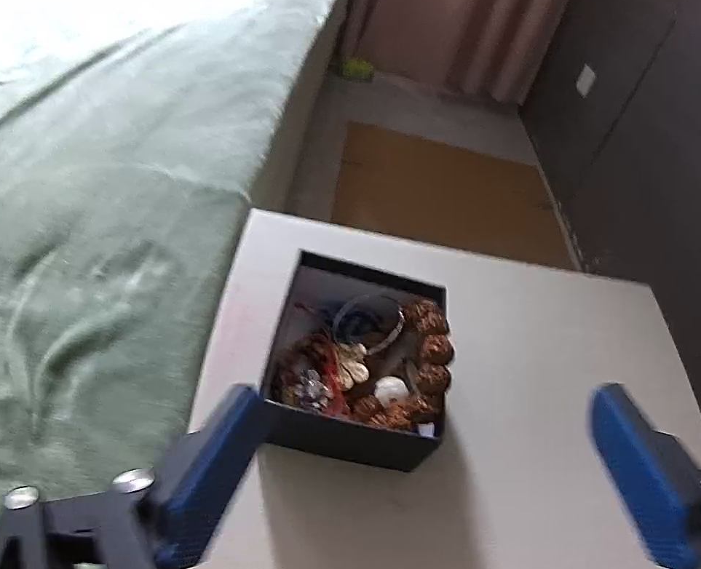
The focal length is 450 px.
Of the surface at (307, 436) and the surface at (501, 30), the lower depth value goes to the surface at (307, 436).
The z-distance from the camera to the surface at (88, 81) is 49.5 centimeters.
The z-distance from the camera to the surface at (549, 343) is 35.9 centimeters.
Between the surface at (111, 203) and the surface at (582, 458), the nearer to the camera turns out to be the surface at (582, 458).
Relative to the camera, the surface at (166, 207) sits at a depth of 37.6 centimeters.
